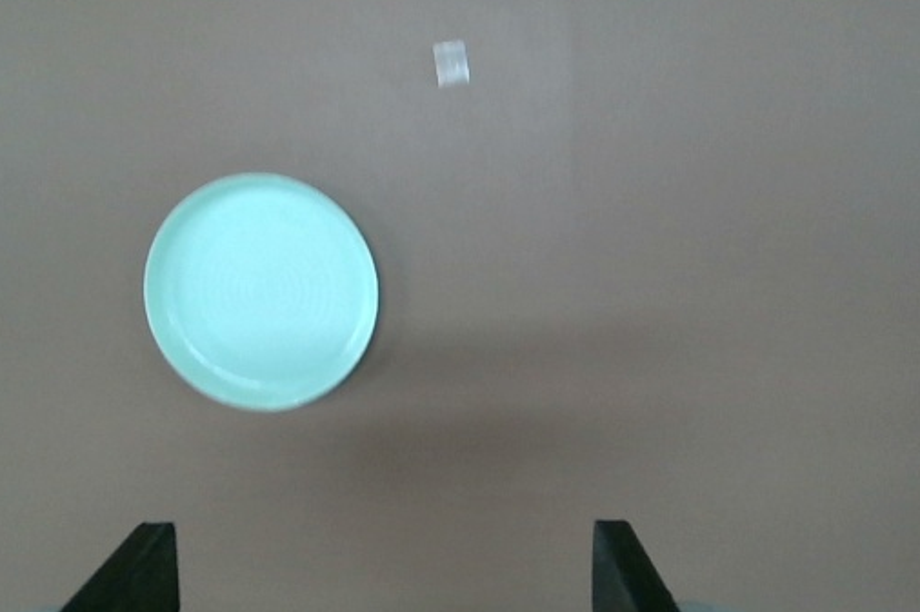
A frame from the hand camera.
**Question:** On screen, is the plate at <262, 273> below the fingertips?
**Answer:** No.

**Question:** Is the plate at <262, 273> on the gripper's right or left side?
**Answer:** Left!

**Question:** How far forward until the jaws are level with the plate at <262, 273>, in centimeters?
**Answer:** Close to 40 cm.

